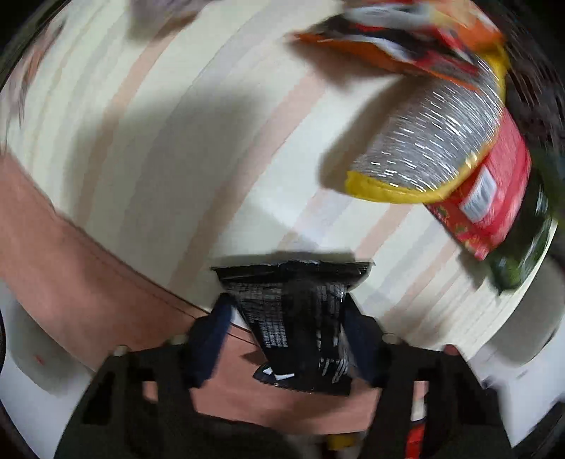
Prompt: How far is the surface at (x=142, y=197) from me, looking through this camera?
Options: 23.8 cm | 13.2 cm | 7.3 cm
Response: 13.2 cm

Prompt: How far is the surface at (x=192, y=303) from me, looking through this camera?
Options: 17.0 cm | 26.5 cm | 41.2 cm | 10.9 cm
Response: 17.0 cm

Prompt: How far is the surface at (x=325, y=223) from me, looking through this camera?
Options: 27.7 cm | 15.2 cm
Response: 15.2 cm

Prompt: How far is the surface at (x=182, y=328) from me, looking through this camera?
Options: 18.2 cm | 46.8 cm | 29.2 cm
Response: 18.2 cm

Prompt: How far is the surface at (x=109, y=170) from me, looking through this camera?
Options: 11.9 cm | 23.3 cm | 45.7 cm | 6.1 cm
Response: 11.9 cm

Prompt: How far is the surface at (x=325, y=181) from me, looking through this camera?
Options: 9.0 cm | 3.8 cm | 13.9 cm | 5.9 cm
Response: 13.9 cm

